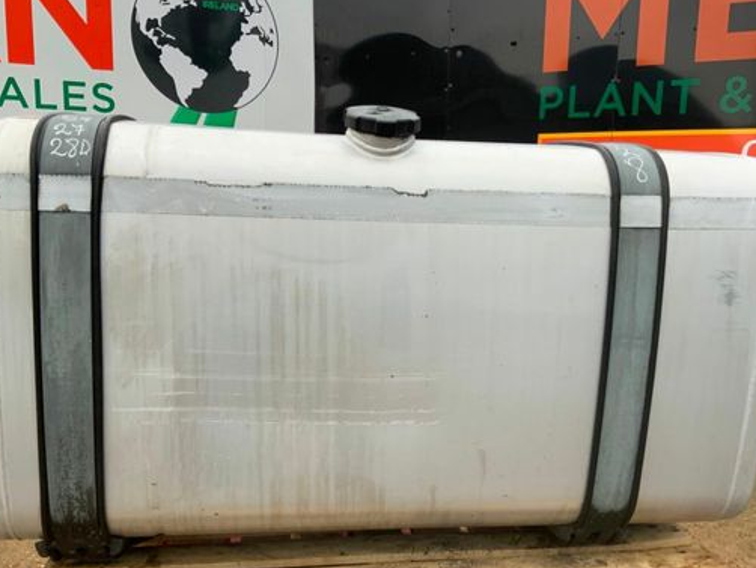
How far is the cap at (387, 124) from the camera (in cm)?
122.0
